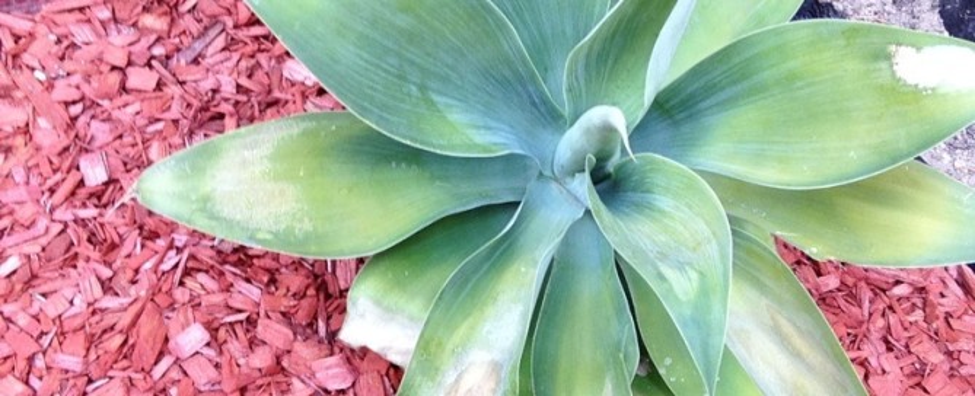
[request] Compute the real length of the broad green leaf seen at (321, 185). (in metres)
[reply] 0.272 m
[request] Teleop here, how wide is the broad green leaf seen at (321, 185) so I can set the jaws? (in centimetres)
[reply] 9.5 cm
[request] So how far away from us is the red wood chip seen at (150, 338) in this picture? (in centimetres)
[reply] 109.6 cm
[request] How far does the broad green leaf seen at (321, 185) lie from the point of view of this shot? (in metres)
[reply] 0.999 m
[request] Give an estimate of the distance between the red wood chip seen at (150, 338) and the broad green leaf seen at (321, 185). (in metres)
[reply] 0.203 m
